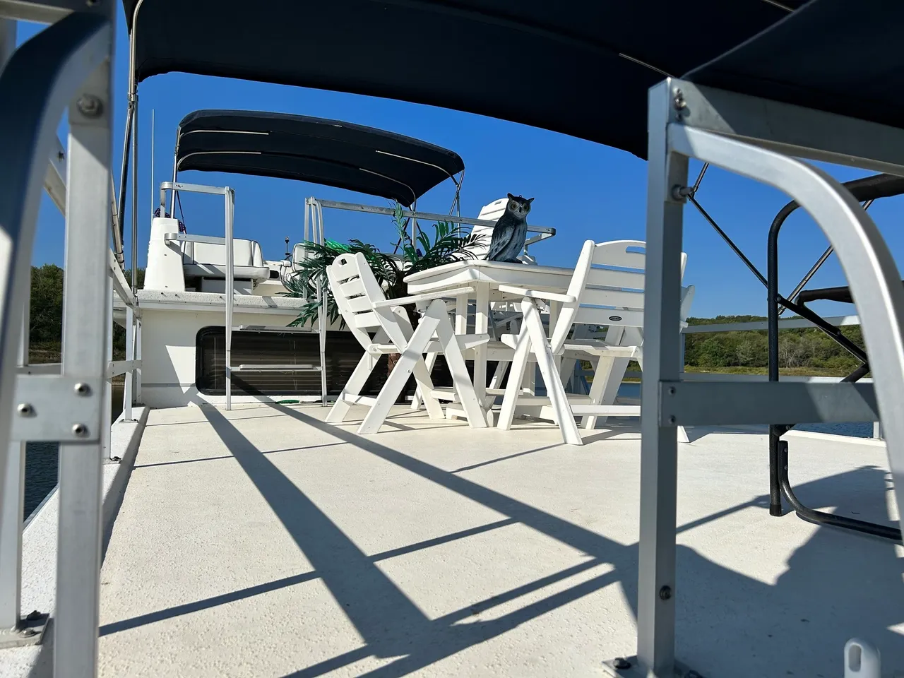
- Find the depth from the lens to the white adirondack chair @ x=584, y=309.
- About 3.72 m
